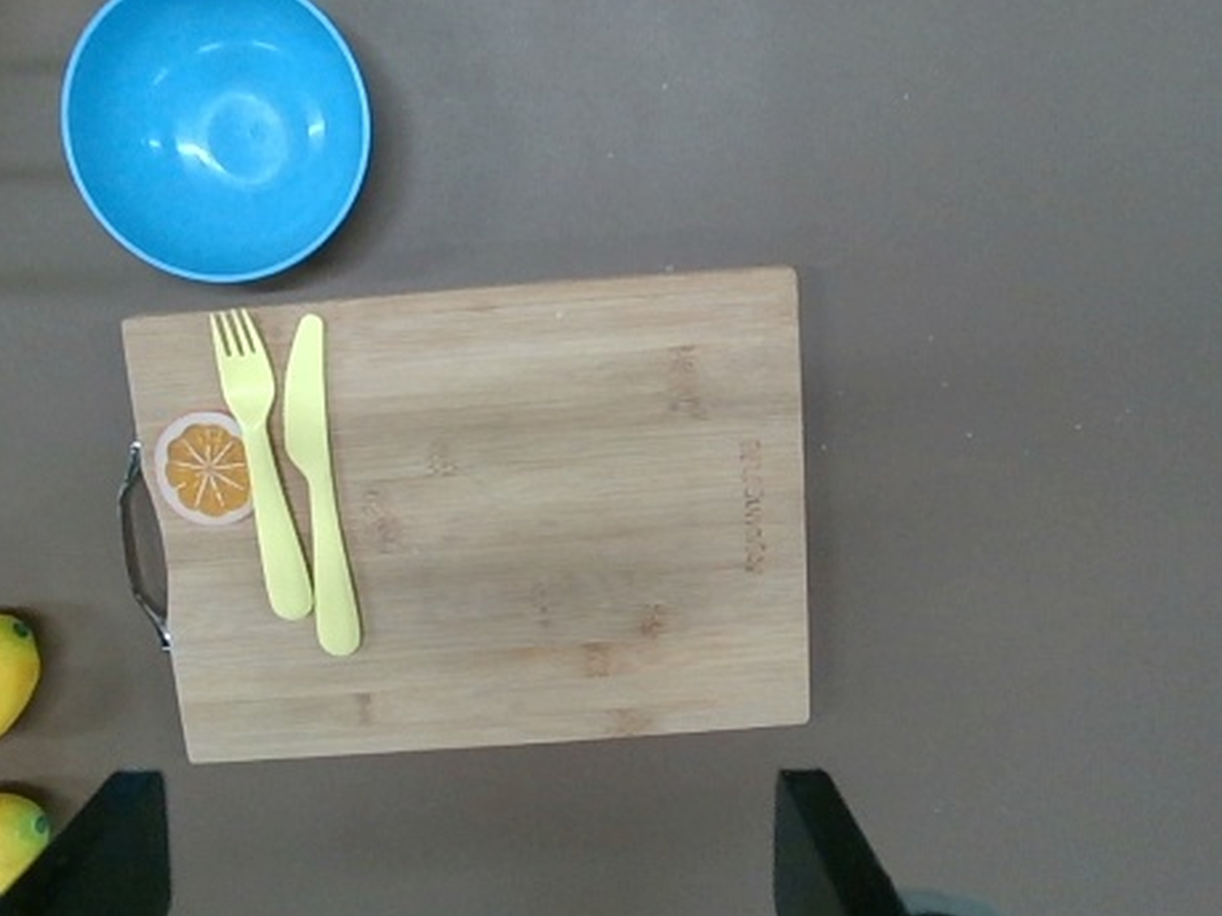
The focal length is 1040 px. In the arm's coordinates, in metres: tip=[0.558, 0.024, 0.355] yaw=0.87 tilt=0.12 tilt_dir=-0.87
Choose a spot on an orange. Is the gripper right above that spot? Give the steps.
Orange: pixel (201, 472)
Spot straight below the gripper: (531, 380)
Offset right in the image: about -0.165 m
Offset up in the image: about -0.042 m
Image right, in the arm's axes = (cos(yaw), sin(yaw)) = (cos(0.87), sin(0.87)) = (0.645, 0.764)
Image up, in the arm's axes = (-sin(yaw), cos(yaw)) = (-0.764, 0.645)
Move = offset right * image right + offset up * image up = -0.165 * (0.645, 0.764) + (-0.042) * (-0.764, 0.645) = (-0.074, -0.153) m
New position = tip + move = (0.558, 0.024) + (-0.074, -0.153) = (0.484, -0.129) m
Length of the move = sqrt((-0.074)^2 + (-0.153)^2) = 0.170 m
Lined up (within 0.02 m)? 0.170 >= 0.02, so no
